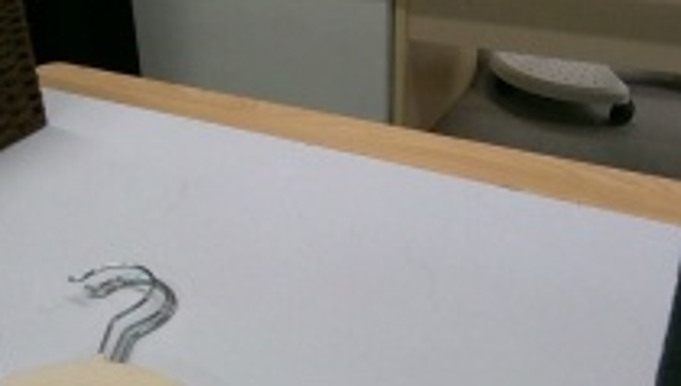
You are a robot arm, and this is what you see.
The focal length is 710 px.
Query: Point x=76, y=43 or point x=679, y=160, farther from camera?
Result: point x=679, y=160
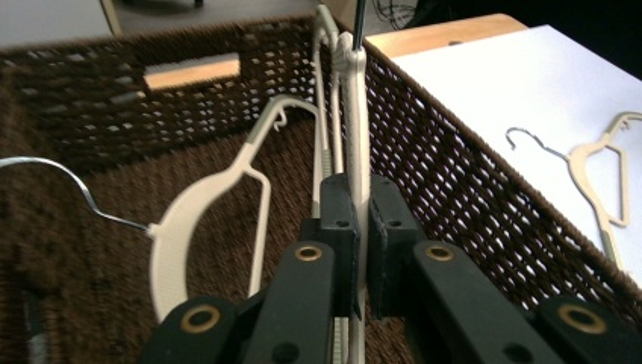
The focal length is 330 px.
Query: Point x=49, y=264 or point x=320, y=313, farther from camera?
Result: point x=49, y=264
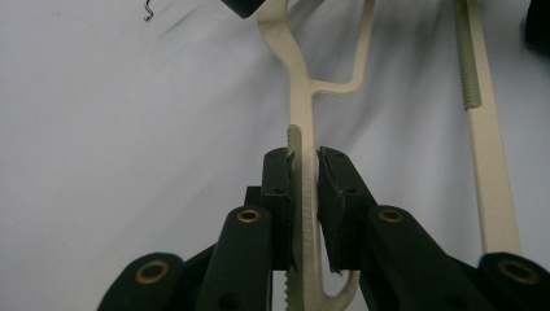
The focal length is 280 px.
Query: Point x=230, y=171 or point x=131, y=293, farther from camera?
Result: point x=230, y=171
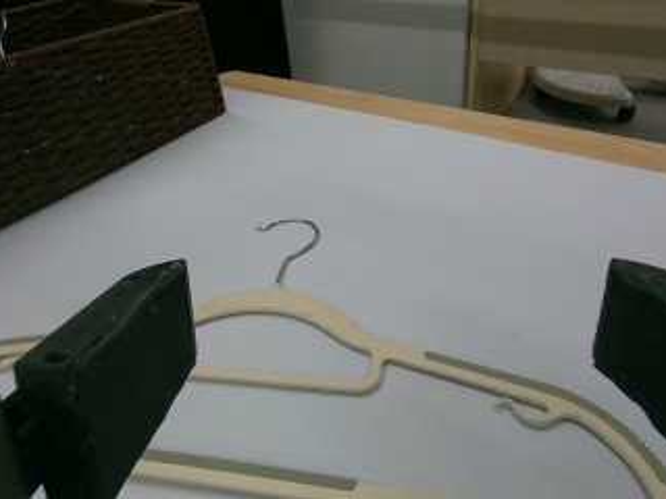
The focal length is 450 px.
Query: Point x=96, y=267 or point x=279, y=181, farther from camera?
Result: point x=279, y=181
